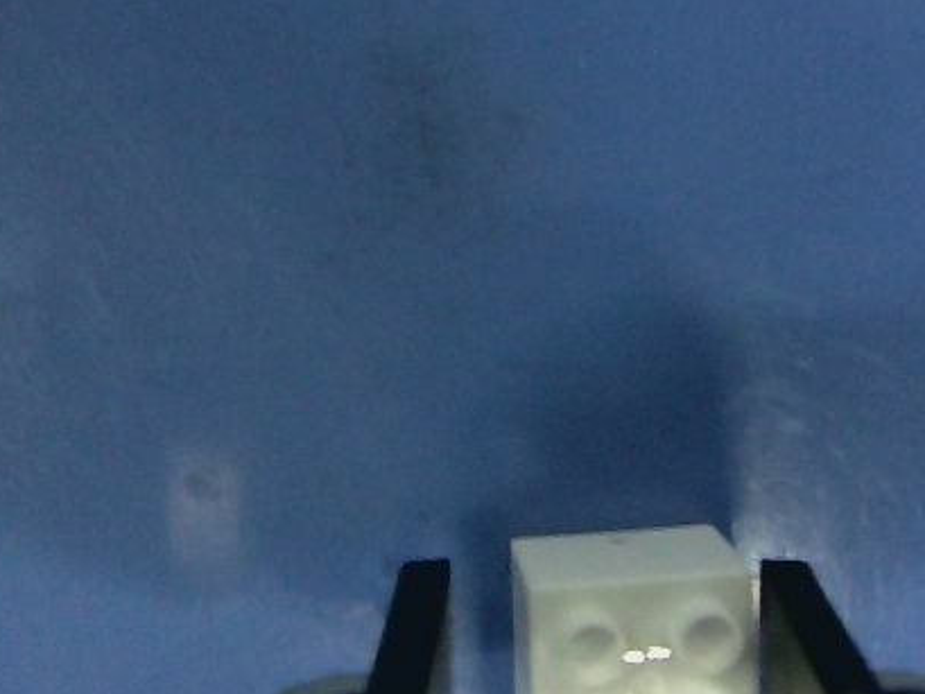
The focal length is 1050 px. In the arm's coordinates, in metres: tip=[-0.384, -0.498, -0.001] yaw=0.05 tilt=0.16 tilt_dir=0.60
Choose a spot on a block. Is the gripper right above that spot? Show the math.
Block: pixel (634, 625)
Where the gripper would land: (614, 610)
Error right in the image ~ 0.000 m
Error up in the image ~ 0.004 m
Image right, in the arm's axes = (cos(yaw), sin(yaw)) = (cos(0.05), sin(0.05)) = (0.999, 0.050)
Image up, in the arm's axes = (-sin(yaw), cos(yaw)) = (-0.050, 0.999)
Move = error right * image right + error up * image up = 0.000 * (0.999, 0.050) + 0.004 * (-0.050, 0.999) = (0.000, 0.004) m
New position = tip + move = (-0.384, -0.498) + (0.000, 0.004) = (-0.384, -0.494) m
Length of the move = sqrt(0.000**2 + 0.004**2) = 0.004 m
Lined up (within 0.02 m)? 0.004 < 0.02, so yes
